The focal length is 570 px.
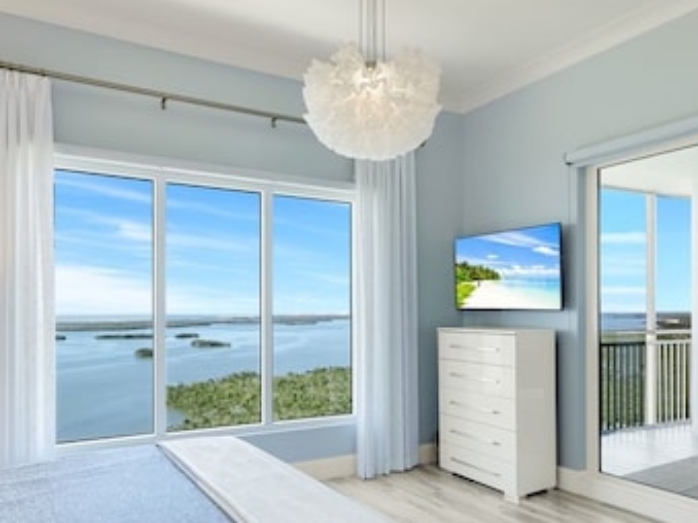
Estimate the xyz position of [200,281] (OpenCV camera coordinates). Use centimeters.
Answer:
(-105, 15, 409)

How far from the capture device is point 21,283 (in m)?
3.25

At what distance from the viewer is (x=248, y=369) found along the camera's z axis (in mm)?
4230

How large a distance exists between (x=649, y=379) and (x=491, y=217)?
170cm

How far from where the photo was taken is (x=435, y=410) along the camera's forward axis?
4708 mm

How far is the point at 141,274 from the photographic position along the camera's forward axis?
3.87m

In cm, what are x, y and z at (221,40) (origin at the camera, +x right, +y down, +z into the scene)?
(-85, -146, 400)

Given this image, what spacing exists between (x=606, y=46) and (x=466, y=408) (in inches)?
104

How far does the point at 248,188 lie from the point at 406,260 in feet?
4.42

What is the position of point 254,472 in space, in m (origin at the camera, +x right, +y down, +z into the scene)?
(-0.36, 0.81, 2.12)

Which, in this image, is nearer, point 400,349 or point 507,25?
point 507,25

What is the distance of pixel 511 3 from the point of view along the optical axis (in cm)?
348

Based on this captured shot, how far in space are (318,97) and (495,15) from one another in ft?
6.10

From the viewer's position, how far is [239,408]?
13.7 ft

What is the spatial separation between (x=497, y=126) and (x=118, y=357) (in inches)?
131

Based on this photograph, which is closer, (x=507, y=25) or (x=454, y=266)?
(x=507, y=25)

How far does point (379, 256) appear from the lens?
14.5 feet

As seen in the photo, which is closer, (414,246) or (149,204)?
(149,204)

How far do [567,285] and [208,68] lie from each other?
289cm

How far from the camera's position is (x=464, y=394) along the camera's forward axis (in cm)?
423

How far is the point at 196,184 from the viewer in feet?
13.3
